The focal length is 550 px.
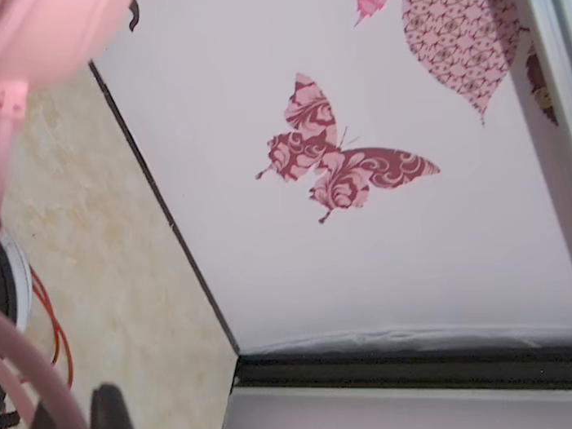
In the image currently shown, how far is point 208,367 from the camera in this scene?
736mm

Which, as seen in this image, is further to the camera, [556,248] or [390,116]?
[556,248]

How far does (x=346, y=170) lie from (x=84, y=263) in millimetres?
327

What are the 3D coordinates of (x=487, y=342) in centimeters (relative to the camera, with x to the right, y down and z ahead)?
(21.4, 12.9, 81.4)

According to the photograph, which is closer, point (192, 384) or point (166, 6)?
point (166, 6)

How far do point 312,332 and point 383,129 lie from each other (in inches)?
12.33

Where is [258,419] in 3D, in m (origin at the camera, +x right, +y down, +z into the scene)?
(-0.049, 0.252, 0.833)

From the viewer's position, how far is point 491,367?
0.786 metres

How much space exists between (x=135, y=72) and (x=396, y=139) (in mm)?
300

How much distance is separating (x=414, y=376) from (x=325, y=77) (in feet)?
1.200

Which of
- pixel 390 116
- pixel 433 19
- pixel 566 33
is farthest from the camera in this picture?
pixel 390 116

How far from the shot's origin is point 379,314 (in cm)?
82.5

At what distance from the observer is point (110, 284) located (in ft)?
1.854

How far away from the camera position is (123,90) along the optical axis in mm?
662

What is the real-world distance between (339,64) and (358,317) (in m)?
0.340

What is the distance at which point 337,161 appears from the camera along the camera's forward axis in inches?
27.62

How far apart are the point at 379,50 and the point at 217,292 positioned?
1.307ft

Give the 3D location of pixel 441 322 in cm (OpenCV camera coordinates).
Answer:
(16.9, 11.3, 81.8)

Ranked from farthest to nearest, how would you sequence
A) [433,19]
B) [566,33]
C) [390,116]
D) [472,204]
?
[472,204] > [390,116] > [433,19] > [566,33]

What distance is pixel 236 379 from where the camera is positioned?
87.2 cm

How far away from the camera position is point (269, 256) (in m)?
0.795

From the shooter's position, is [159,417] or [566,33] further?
[159,417]

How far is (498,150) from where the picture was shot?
0.671 meters
